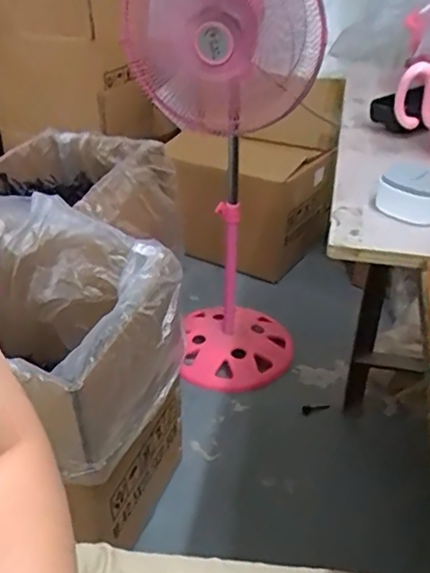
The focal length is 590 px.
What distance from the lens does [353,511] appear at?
1.089 metres

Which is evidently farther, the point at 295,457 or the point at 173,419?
the point at 295,457

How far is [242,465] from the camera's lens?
116.8 cm

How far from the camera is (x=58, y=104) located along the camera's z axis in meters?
1.829

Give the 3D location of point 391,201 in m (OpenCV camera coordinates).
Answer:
(0.134, -0.064, 0.467)

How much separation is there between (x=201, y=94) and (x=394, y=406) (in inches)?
29.67

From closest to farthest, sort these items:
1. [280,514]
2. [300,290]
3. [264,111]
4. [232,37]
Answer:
[232,37] → [280,514] → [264,111] → [300,290]

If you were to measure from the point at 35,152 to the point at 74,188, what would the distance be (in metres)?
0.131

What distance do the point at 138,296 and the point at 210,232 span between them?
86.0cm

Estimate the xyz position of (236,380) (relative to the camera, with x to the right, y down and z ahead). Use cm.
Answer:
(4.7, 21.3, 134.7)

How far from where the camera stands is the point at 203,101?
1096 mm

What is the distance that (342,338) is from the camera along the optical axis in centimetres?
168.6

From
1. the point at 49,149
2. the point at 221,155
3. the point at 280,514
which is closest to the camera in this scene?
the point at 280,514

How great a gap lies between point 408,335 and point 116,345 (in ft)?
2.359

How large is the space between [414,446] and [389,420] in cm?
8.4

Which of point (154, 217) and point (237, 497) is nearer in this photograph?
point (237, 497)

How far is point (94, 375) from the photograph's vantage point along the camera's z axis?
2.320 feet

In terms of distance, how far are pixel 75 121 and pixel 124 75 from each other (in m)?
0.206

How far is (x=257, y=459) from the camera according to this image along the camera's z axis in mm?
1185

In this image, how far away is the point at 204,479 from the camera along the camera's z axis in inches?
44.75

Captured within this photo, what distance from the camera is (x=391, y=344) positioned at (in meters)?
1.258

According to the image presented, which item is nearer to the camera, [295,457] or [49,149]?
[295,457]

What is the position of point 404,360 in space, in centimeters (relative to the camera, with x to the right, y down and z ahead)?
(36.7, 14.4, 117.6)
